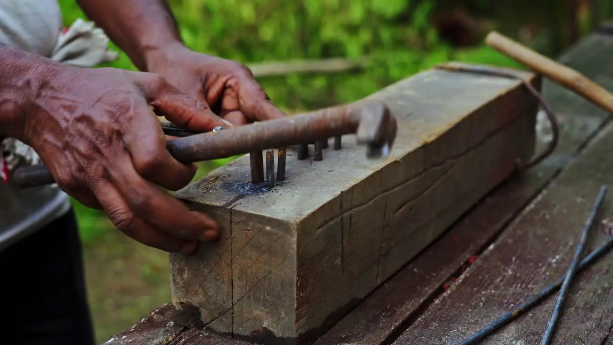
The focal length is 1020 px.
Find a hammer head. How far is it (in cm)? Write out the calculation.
Location: (376, 129)
Edges: (372, 100), (379, 157)
Apparent size = √((379 - 372)² + (157 - 100)²) = 57 px
True size ≈ 4.4 cm
Depth = focal length × true size / apparent size = 1020 × 4.4 / 57 = 78.7 cm
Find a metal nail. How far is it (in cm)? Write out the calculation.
Location: (270, 167)
Edges: (270, 150), (270, 187)
Apparent size = 187 - 150 = 37 px
True size ≈ 3.4 cm
Depth = focal length × true size / apparent size = 1020 × 3.4 / 37 = 93.7 cm
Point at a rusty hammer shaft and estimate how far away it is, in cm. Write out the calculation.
Location: (269, 137)
Edges: (11, 177), (394, 119)
Apparent size = √((394 - 11)² + (177 - 119)²) = 387 px
True size ≈ 30.5 cm
Depth = focal length × true size / apparent size = 1020 × 30.5 / 387 = 80.4 cm
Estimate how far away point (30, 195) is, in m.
1.115
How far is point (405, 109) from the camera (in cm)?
115.4
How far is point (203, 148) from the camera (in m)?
0.849
